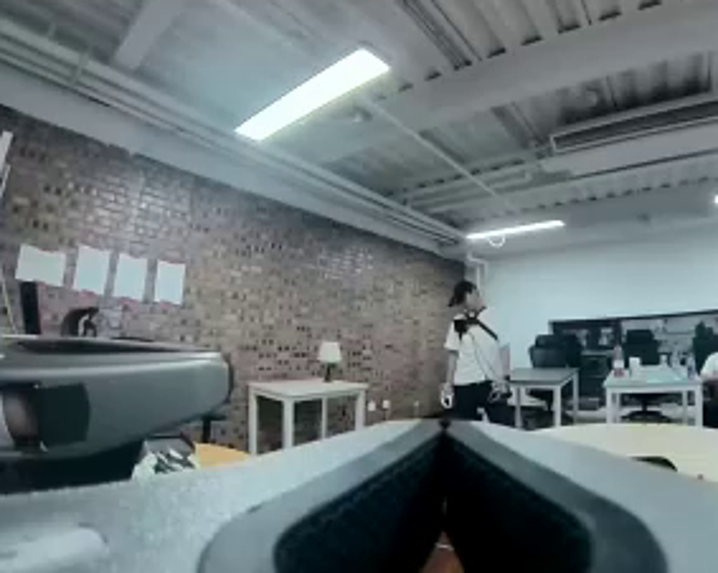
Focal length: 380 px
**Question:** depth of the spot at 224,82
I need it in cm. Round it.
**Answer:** Around 263 cm.

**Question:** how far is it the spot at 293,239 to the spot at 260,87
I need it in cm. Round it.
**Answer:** 143 cm

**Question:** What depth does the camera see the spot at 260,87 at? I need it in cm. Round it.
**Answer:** Its depth is about 268 cm.

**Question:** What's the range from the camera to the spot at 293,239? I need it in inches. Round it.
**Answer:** About 144 in.

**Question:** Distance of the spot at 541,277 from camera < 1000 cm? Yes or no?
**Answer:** Yes.

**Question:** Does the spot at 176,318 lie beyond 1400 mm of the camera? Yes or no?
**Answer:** Yes.

